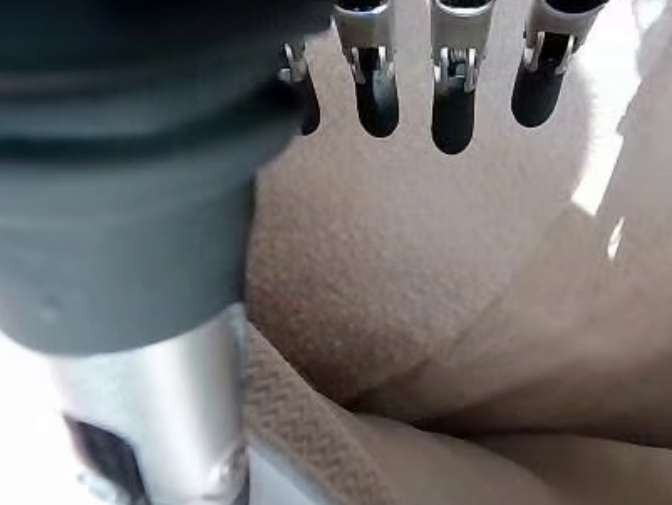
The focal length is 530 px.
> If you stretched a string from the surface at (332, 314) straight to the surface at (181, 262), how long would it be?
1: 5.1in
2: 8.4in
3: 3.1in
2
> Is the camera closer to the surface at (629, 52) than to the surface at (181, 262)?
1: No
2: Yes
1
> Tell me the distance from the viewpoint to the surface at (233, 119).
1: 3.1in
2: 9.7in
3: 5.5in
1
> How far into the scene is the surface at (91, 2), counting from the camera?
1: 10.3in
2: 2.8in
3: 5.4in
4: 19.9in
2
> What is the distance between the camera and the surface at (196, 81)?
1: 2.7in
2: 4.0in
1
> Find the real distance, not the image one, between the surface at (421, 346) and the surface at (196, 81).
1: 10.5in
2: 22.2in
1
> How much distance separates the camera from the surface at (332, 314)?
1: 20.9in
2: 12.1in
2
